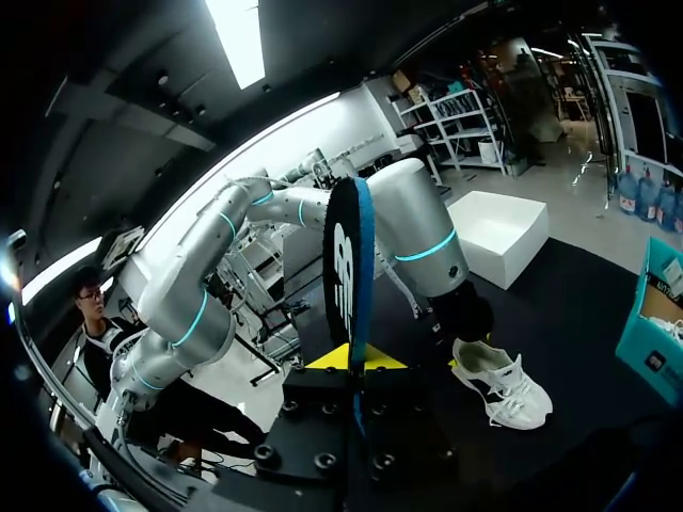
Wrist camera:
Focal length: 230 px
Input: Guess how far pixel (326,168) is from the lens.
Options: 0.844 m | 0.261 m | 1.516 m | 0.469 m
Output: 1.516 m
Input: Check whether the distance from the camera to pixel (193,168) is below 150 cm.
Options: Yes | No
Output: No
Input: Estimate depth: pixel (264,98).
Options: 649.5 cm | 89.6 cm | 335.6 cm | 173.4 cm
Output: 335.6 cm
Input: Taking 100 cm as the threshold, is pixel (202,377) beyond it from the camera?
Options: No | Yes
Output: Yes
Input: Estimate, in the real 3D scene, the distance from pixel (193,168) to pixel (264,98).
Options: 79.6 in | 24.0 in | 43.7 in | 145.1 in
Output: 79.6 in
